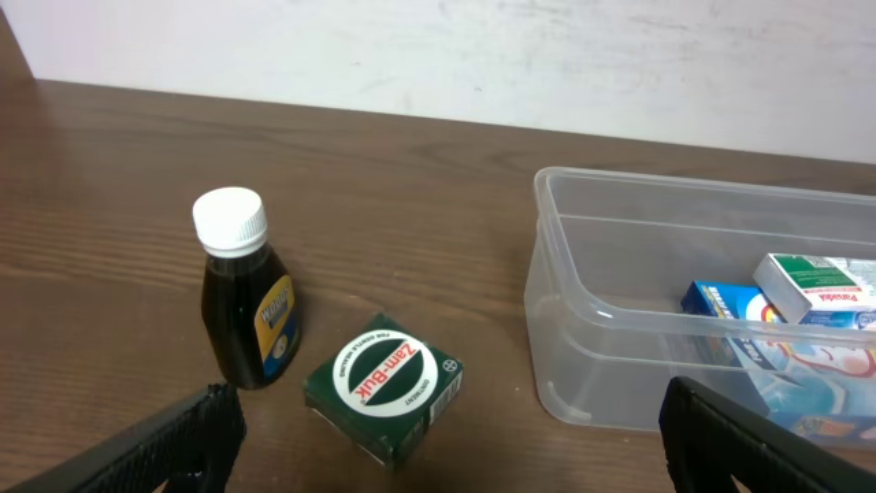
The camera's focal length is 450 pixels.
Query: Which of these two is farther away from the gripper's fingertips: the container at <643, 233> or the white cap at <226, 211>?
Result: The container.
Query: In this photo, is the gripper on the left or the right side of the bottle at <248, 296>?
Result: Right.
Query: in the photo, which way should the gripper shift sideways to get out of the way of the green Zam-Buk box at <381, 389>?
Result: Right.
